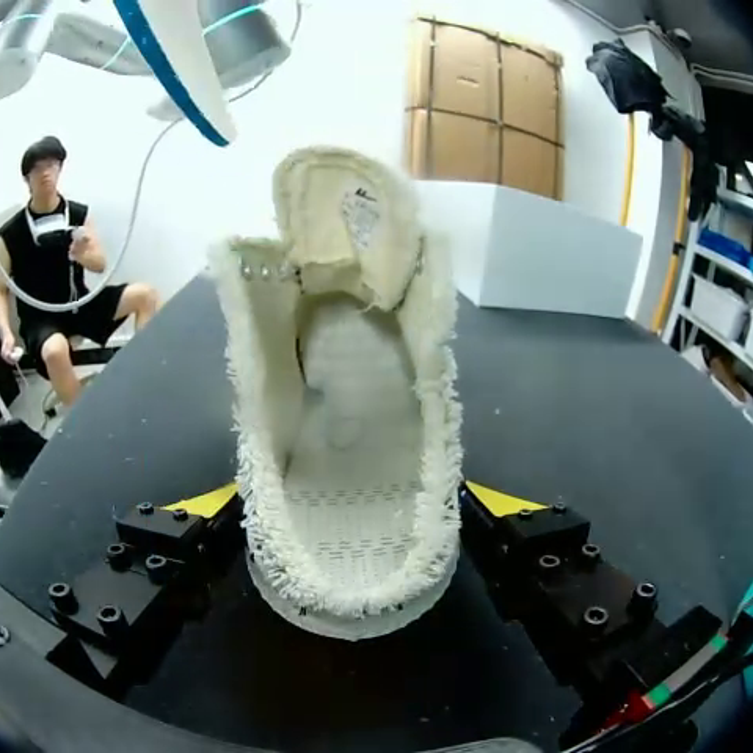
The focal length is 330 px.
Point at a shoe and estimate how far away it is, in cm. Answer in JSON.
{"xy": [347, 394], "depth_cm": 16.5}
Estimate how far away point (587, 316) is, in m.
0.38
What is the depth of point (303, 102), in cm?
106.4
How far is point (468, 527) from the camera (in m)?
0.10
